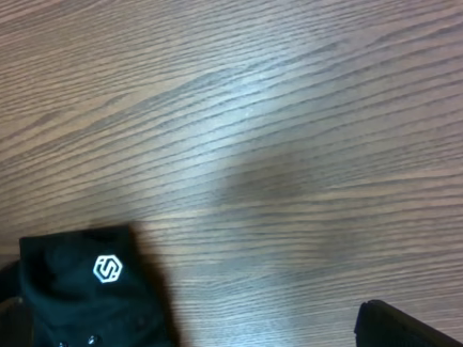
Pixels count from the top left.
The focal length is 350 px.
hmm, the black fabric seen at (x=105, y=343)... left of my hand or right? Left, judging by the image.
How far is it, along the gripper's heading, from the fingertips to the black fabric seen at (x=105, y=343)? About 0.152 m along the axis.
